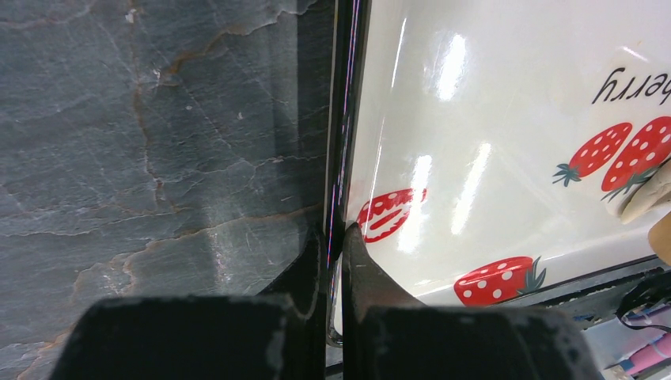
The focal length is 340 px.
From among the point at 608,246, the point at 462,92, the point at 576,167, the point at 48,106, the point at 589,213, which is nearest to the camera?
the point at 48,106

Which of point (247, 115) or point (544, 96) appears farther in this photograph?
point (544, 96)

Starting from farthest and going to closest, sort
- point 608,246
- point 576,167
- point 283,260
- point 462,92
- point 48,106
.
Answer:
point 608,246 → point 576,167 → point 283,260 → point 462,92 → point 48,106

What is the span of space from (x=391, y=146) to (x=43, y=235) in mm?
126

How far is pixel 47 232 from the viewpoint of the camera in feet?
0.37

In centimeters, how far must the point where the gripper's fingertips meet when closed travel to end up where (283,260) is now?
3.3

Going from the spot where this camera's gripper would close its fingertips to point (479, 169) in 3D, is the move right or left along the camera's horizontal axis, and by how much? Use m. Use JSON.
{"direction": "right", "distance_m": 0.067}

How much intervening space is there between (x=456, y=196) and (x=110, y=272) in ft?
0.51

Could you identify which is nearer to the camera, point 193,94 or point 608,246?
point 193,94

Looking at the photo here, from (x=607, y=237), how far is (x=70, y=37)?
0.34 metres

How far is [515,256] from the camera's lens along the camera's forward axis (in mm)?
234

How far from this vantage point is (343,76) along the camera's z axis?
10.9cm

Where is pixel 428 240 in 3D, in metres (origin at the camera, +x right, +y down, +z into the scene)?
(0.048, 0.026, 0.187)

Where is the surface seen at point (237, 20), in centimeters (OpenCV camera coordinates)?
(-2.7, -4.5, 8.9)

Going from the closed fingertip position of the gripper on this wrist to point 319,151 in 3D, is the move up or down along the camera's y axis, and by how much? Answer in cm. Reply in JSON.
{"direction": "up", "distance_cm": 3.3}

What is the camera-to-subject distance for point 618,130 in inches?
6.88

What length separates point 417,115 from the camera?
0.13 metres

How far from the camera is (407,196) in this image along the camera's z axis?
0.519 feet

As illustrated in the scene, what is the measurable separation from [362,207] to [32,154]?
0.374ft

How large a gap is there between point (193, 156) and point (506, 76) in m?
0.12

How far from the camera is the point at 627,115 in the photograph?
0.551ft

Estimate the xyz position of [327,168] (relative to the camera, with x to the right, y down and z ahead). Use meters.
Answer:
(-0.005, -0.009, 0.133)

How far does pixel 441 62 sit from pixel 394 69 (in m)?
0.02

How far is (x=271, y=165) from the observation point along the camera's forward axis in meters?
0.12

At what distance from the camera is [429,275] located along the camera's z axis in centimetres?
21.2

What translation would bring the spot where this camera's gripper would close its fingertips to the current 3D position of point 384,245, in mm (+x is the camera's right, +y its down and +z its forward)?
(24, 10, 28)

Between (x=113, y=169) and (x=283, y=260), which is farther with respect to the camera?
(x=283, y=260)
